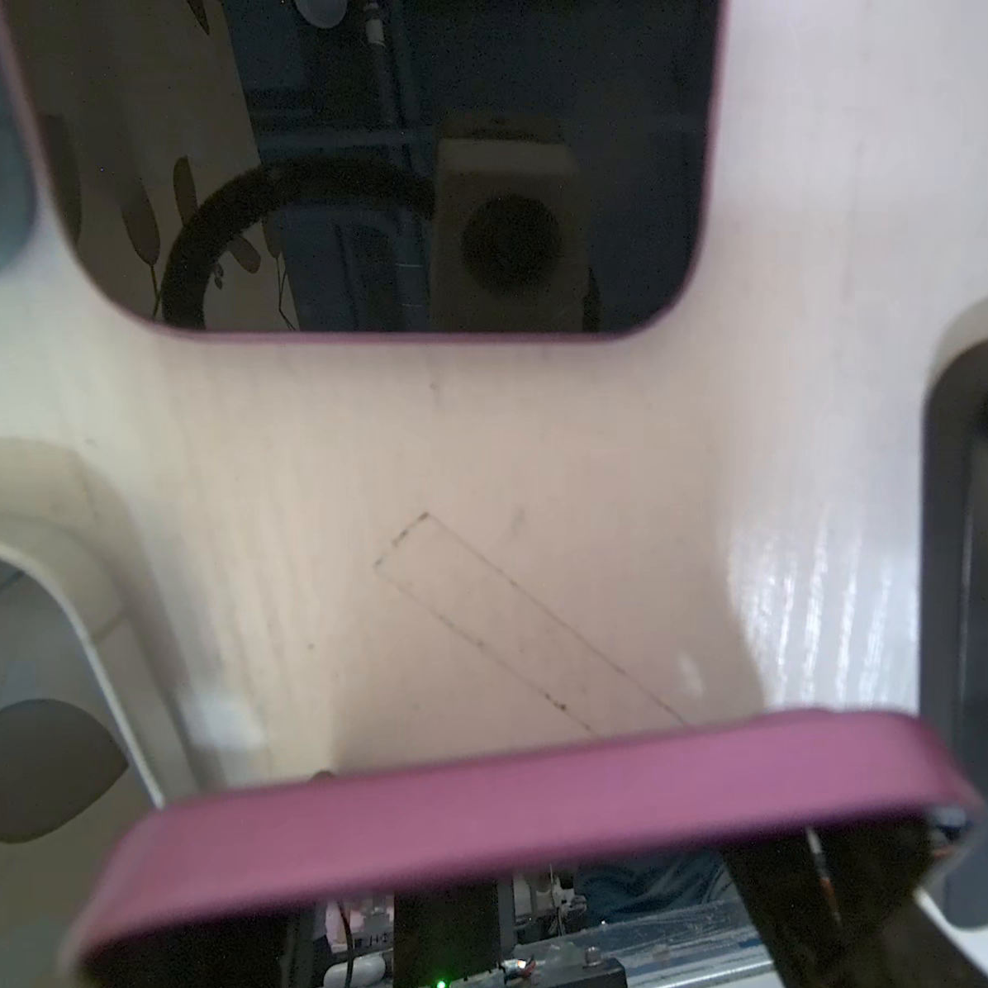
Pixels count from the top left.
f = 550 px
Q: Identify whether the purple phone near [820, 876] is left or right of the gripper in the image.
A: right
